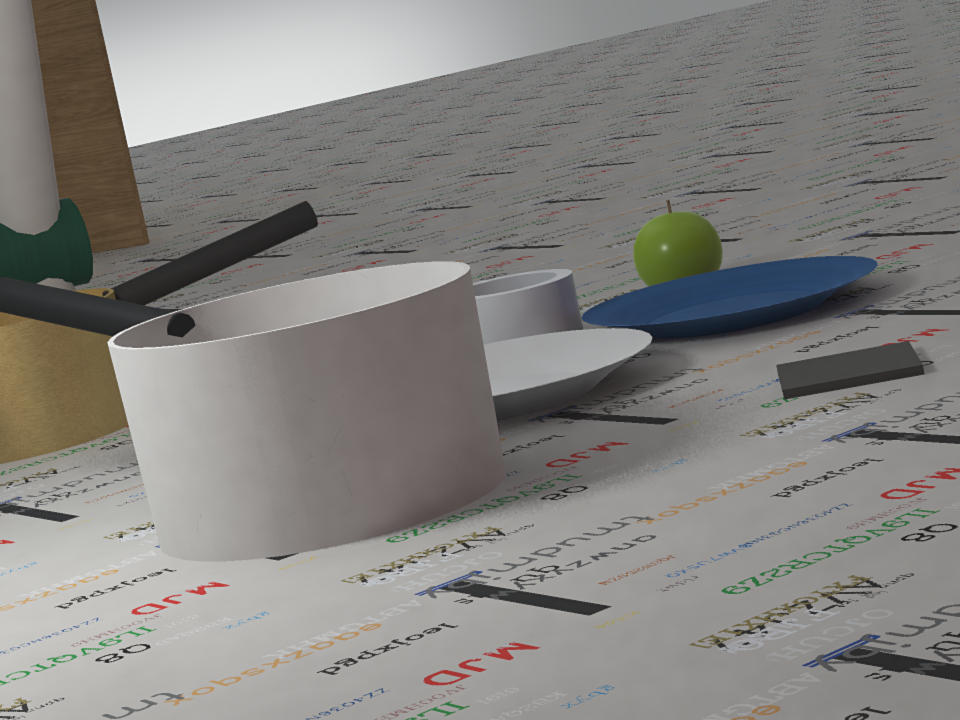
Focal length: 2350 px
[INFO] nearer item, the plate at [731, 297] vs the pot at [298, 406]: the pot
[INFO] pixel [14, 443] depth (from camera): 1.65 metres
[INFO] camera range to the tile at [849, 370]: 1.35 metres
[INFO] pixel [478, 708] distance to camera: 0.89 metres
